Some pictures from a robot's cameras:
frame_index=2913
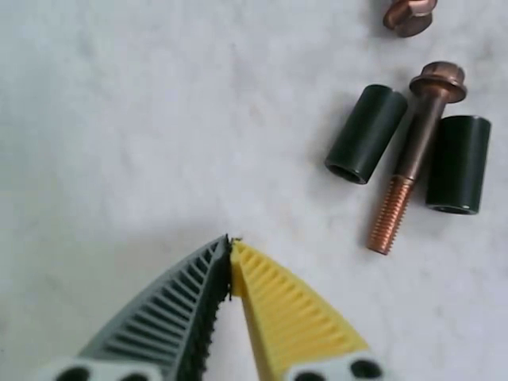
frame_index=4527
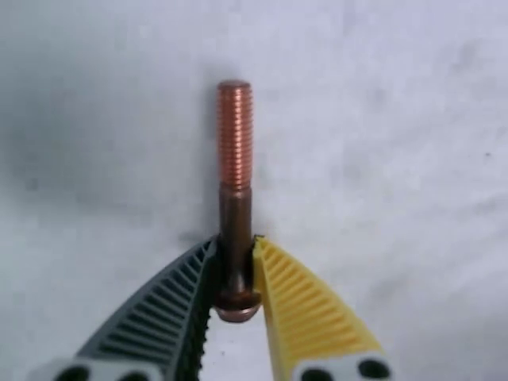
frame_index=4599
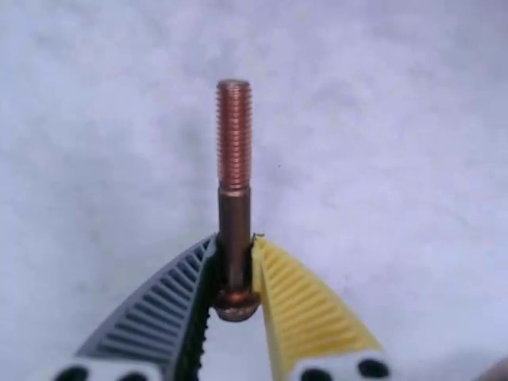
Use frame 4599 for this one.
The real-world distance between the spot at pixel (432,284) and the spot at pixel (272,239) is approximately 3 in.
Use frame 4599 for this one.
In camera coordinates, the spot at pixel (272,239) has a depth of 6 in.
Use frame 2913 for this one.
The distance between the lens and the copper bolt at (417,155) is 5 in.
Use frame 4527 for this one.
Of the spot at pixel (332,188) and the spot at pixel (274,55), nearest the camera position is the spot at pixel (274,55).
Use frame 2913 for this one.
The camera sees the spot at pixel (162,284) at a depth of 4 in.
